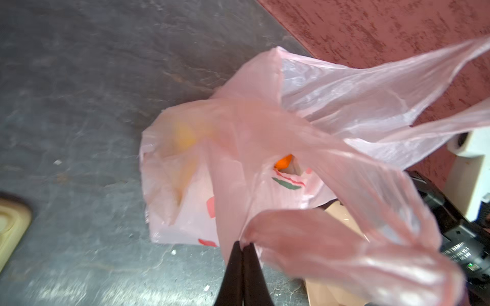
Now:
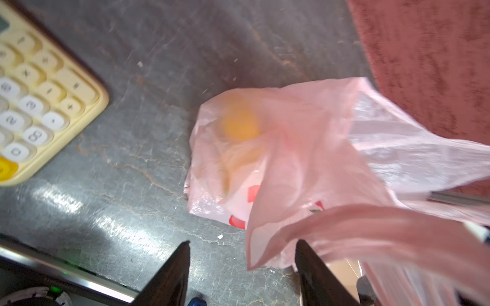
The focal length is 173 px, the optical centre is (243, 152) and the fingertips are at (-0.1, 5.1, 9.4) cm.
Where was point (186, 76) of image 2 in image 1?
[113, 151]
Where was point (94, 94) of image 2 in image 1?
[7, 221]
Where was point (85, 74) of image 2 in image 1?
out of view
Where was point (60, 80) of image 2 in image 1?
out of view
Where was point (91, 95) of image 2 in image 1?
[3, 223]
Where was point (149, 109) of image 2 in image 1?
[82, 200]
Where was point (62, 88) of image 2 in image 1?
out of view
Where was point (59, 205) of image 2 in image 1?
out of view
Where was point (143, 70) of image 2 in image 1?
[63, 166]
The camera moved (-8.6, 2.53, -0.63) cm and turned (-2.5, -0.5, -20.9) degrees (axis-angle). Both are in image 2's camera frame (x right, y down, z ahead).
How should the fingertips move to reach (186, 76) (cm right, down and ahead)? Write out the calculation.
In image 1: (113, 151)
Lens distortion: small
Corrected for the turn = (113, 151) rotated by (2.5, 0.5, 20.9) degrees = (125, 98)
Shift in x = 125 - 186 = -61 px
Pixels from centre = 125 - 243 = -118 px
Depth = (focal length · move right - pixels from centre · move ahead) / shift = (173 · (-8.6) - (-118) · (-0.63)) / (-61) = (-1487.8 - 74.34) / (-61) = -1562.14 / (-61) = 25.6 cm
Right of the camera ≈ -8.4 cm
Down from the camera ≈ -10.4 cm
Offset = (right, down, depth) - fingertips = (-8.4, -10.4, 25.6) - (-0.1, 5.1, 9.4) = (-8.3, -15.5, 16.2) cm
Between the fingers? no
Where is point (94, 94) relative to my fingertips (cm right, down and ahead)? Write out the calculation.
In image 1: (7, 221)
Lens distortion: small
Corrected for the turn = (7, 221) rotated by (2.5, 0.5, 20.9) degrees = (5, 126)
Shift in x = 5 - 94 = -89 px
Pixels from centre = 5 - 243 = -238 px
Depth = (focal length · move right - pixels from centre · move ahead) / shift = (173 · (-8.6) - (-238) · (-0.63)) / (-89) = (-1487.8 - 149.94) / (-89) = -1637.74 / (-89) = 18.4 cm
Right of the camera ≈ -15.9 cm
Down from the camera ≈ -5.7 cm
Offset = (right, down, depth) - fingertips = (-15.9, -5.7, 18.4) - (-0.1, 5.1, 9.4) = (-15.8, -10.8, 9.0) cm
Between the fingers? no
